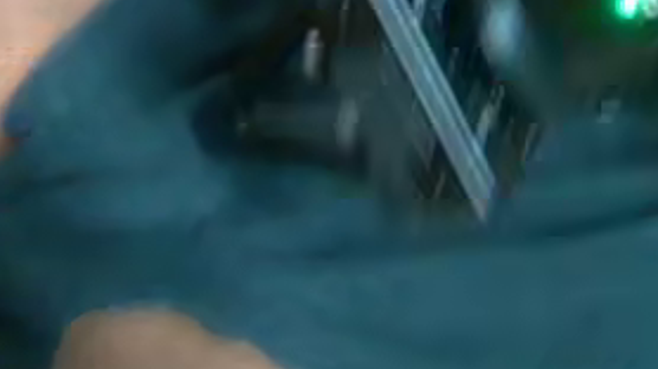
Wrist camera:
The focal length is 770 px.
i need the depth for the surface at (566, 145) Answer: about 38.7 centimeters
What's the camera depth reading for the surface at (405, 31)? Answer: about 16.8 centimeters
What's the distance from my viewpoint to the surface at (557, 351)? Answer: about 32.5 centimeters
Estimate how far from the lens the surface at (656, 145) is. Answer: about 41.4 centimeters
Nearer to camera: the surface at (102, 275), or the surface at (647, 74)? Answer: the surface at (647, 74)
